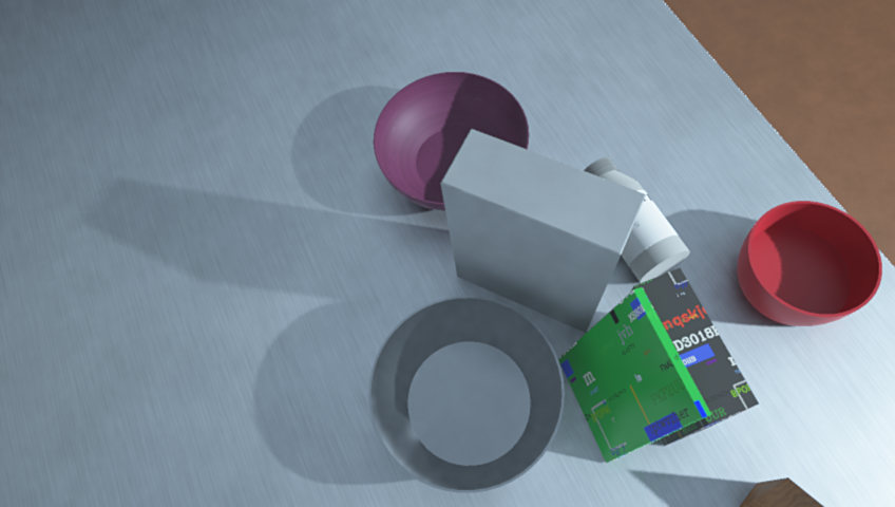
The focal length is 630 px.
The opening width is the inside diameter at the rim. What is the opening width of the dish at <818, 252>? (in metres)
Roughly 0.089 meters
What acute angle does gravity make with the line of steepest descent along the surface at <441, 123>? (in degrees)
Roughly 61 deg
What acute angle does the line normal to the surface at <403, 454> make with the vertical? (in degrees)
Roughly 71 deg
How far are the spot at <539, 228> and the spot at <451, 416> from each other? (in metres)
Roughly 0.182 meters
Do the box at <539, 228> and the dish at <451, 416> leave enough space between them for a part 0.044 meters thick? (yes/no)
No
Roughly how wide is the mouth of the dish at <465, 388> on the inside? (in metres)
Roughly 0.132 meters
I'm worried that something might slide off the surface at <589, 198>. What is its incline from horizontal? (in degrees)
Roughly 0 deg
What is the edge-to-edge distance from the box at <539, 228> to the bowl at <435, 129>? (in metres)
Roughly 0.011 meters
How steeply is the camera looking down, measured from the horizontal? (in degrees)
Roughly 66 deg
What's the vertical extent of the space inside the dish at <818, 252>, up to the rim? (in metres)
Roughly 0.034 meters
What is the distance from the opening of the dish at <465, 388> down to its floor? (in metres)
Roughly 0.050 meters
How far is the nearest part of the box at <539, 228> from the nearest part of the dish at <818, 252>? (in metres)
Roughly 0.100 meters
